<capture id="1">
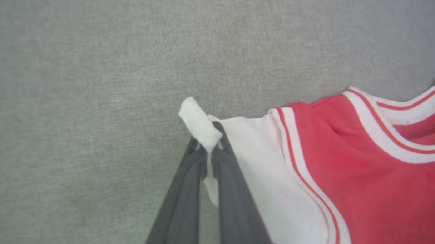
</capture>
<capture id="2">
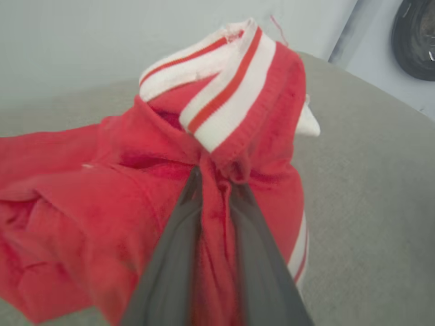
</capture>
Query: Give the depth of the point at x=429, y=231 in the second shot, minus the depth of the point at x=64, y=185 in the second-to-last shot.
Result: 9.3 centimetres
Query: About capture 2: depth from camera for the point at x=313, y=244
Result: about 18.0 centimetres
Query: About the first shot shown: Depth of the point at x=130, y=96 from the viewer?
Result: about 13.4 centimetres
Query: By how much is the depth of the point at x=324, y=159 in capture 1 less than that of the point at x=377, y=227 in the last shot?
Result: 6.2 centimetres
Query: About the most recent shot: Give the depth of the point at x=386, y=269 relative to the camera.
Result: about 17.8 centimetres
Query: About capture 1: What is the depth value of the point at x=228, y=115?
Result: about 14.1 centimetres
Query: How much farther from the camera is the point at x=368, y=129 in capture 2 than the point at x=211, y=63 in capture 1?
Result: 17.4 centimetres
